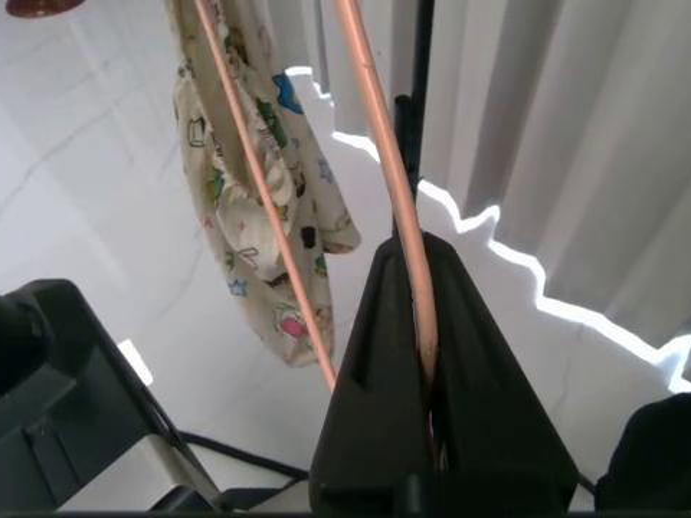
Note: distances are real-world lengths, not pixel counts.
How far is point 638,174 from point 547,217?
0.29 metres

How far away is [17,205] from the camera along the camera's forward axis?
5.107ft

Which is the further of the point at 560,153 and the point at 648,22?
the point at 560,153

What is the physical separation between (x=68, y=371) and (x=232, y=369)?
0.81 m

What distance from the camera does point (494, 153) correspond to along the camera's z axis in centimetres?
120.2

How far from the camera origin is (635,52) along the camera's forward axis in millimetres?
791

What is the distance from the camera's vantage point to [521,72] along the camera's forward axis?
3.310ft

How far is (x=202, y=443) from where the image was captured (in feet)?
3.58

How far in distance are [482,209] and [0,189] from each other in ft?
5.21

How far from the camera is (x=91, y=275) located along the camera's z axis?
1373 mm

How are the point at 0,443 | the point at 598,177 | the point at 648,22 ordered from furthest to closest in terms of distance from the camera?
the point at 598,177
the point at 648,22
the point at 0,443

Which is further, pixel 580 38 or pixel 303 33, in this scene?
pixel 303 33

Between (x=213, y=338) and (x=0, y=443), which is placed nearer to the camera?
(x=0, y=443)

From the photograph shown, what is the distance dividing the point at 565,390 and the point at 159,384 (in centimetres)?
99.7

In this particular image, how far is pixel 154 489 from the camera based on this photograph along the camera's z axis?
0.34 metres

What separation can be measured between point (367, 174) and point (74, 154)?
3.430 feet

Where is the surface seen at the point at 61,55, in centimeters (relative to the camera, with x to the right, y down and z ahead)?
(-124.4, -89.2, 207.7)

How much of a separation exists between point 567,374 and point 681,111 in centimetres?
64.2

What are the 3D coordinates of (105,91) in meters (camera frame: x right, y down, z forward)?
(-0.960, -0.672, 1.897)

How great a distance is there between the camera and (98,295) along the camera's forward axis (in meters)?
1.33

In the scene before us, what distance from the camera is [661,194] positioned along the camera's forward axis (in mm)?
889

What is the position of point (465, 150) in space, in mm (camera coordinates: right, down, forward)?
(333, -302, 1276)

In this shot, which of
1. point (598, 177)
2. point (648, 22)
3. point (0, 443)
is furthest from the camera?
point (598, 177)
